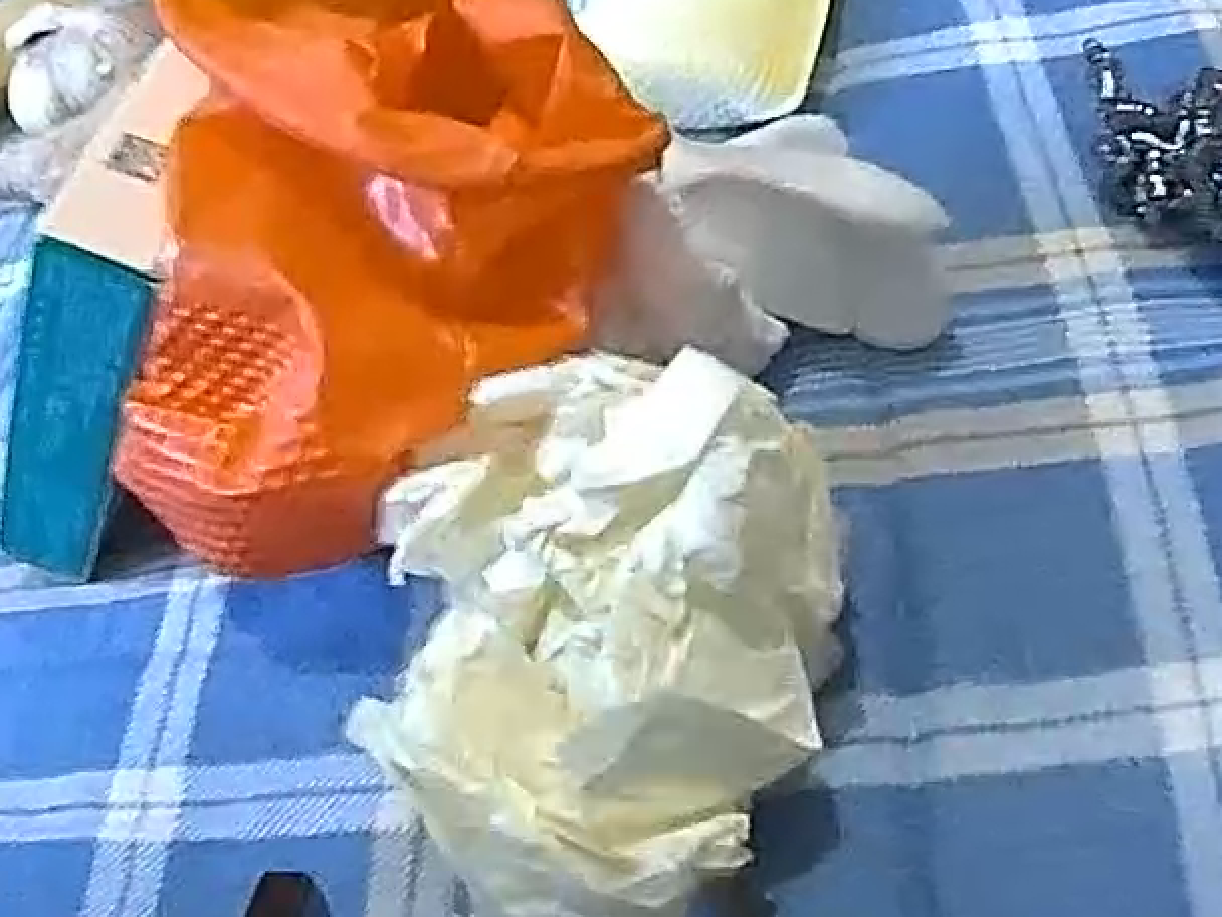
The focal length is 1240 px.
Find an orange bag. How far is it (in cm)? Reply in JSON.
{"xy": [404, 155], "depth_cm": 13.3}
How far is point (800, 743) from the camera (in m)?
0.12
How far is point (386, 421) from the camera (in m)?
0.14
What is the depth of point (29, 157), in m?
0.30
